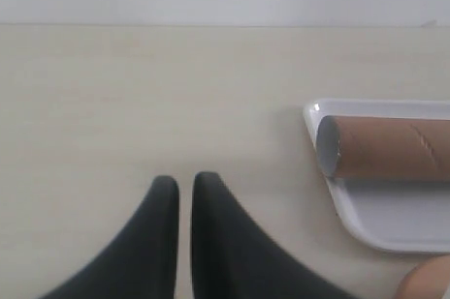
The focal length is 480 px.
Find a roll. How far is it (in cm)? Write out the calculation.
Pixel: (414, 149)
Opposite edges: (406, 179), (408, 119)
Span in the image = √((408 - 406)² + (179 - 119)²) = 60 px
Physical span ≈ 4.8 cm
Distance from the camera = focal length · physical span / span in the image = 480 · 4.8 / 60 = 38.4 cm
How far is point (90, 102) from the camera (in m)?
0.51
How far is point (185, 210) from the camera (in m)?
0.38
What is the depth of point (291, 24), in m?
0.68
